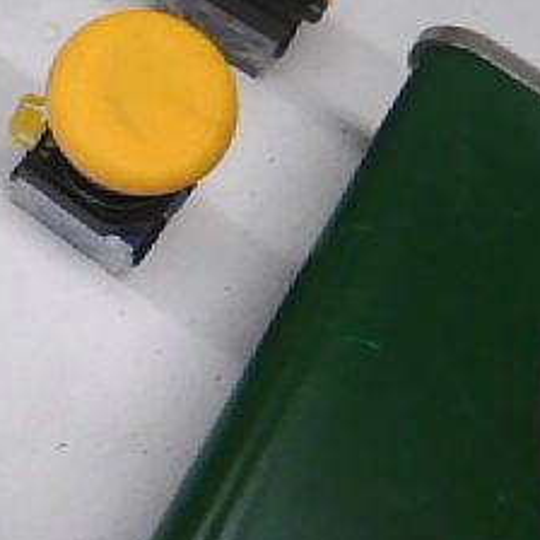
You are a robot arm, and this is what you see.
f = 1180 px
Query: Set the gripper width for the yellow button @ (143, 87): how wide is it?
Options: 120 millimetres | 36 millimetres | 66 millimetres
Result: 36 millimetres
